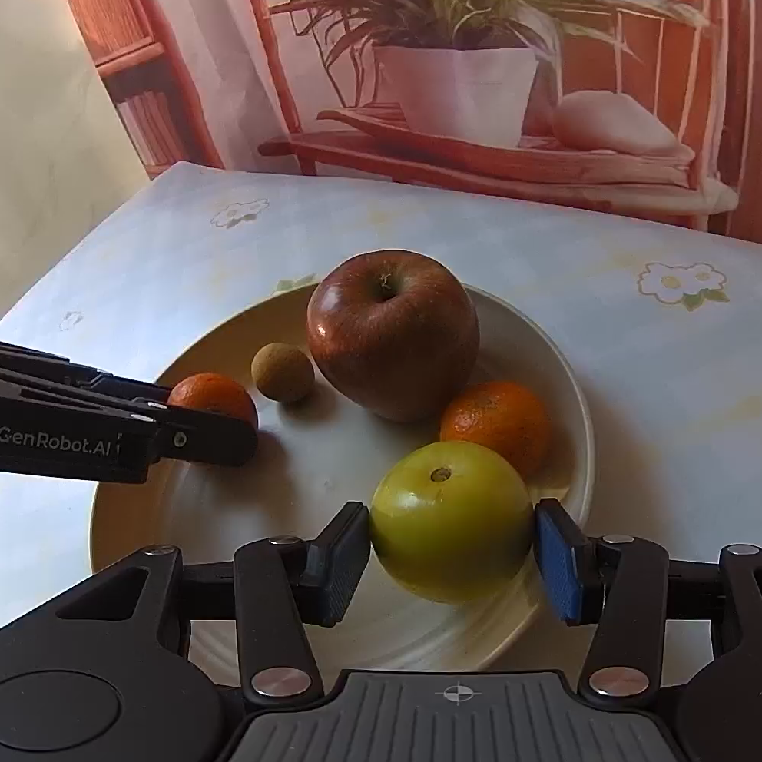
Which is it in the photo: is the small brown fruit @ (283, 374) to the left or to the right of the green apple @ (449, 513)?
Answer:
left
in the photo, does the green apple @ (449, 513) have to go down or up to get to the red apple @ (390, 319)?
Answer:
up
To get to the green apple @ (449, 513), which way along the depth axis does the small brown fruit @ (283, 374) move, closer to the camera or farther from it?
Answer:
closer
